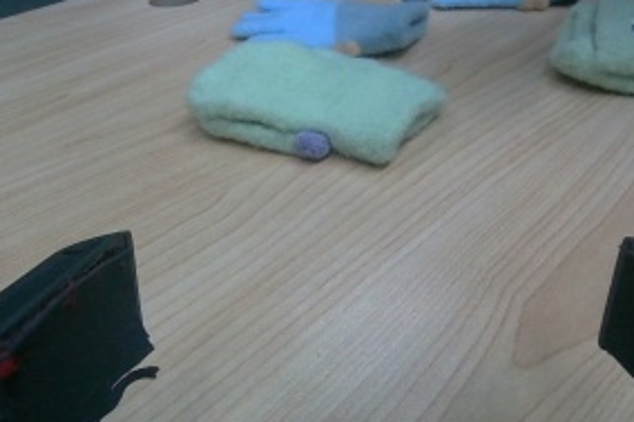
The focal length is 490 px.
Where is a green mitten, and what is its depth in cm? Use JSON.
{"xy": [289, 97], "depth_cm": 22.1}
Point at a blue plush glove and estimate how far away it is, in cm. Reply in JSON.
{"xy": [356, 27], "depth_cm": 29.8}
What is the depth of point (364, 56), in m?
0.297
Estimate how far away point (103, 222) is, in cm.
19.6
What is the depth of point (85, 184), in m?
0.217
